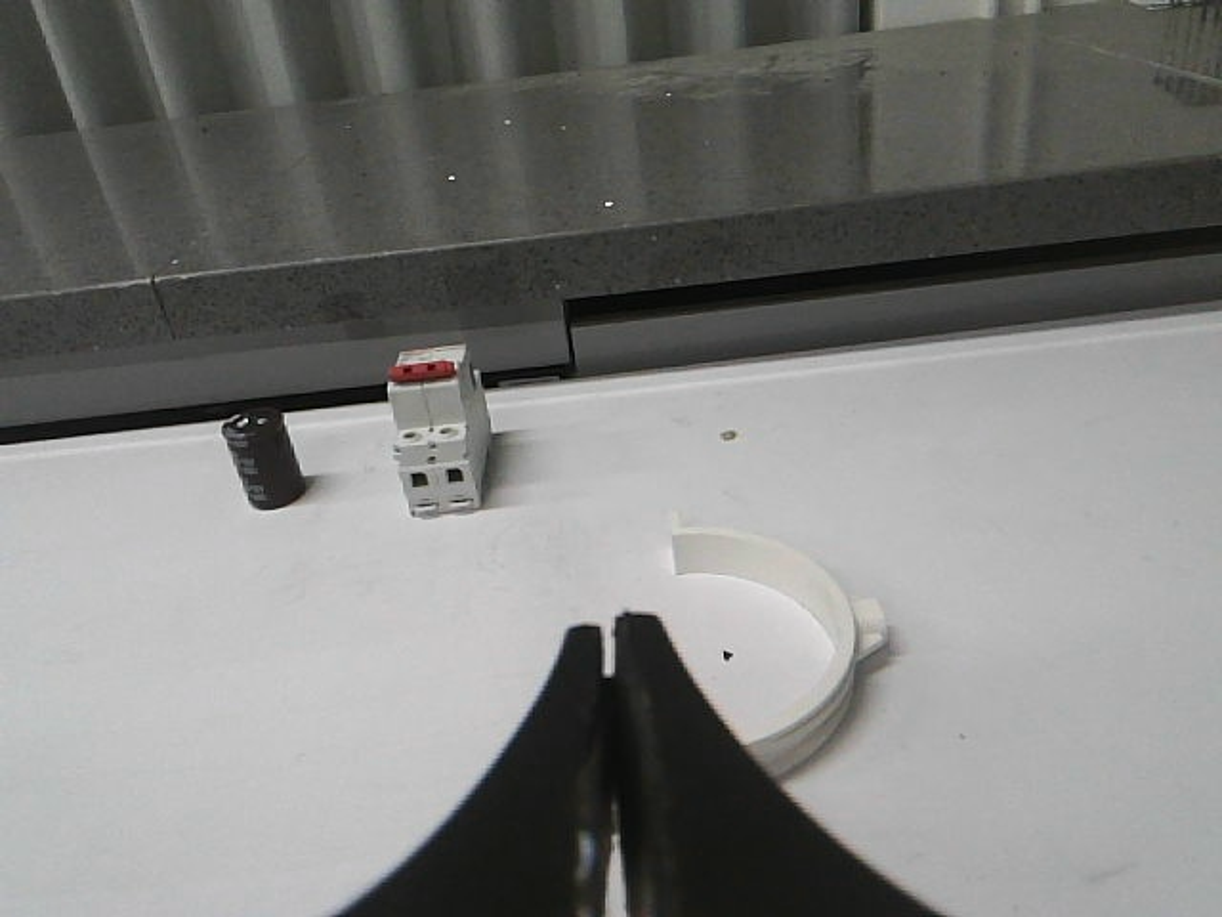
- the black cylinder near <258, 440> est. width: 2.8 cm.
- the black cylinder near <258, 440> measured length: 5.2 cm.
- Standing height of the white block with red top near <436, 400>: 7.3 cm.
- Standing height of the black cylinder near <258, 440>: 4.9 cm.
